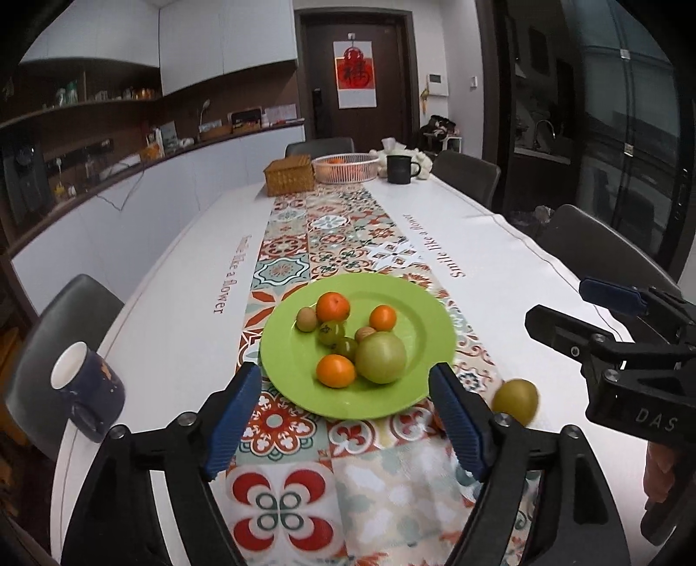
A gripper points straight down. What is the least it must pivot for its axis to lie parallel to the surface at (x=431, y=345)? approx. 70°
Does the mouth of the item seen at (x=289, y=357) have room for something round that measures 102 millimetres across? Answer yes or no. yes
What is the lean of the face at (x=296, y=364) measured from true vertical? approx. 68°
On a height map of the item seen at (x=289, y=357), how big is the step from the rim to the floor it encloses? approx. 16 millimetres
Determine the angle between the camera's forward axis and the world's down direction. approx. 55°
